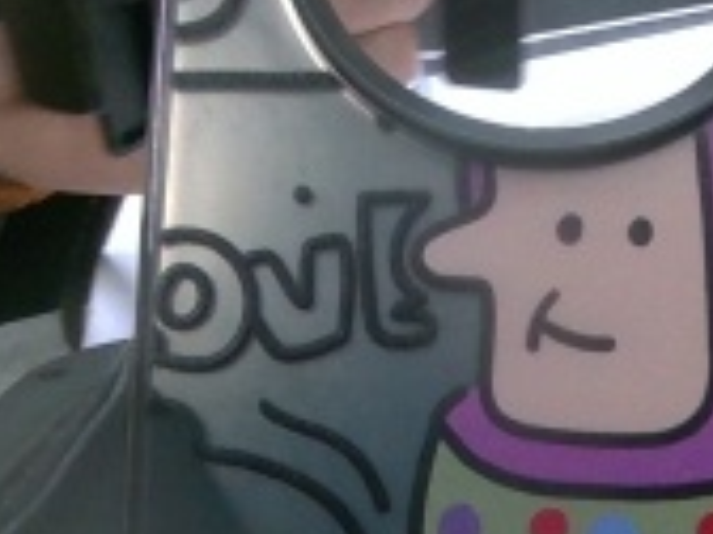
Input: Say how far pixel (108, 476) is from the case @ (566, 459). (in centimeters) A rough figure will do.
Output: approximately 4 centimeters
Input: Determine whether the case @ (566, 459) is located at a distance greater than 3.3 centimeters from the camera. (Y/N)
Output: Y
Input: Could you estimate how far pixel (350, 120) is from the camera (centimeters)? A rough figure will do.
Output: approximately 8 centimeters
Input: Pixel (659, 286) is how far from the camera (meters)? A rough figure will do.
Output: approximately 0.08 meters
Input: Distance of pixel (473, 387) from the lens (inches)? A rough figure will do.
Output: approximately 3 inches
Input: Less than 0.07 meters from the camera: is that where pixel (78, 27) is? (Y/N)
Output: N
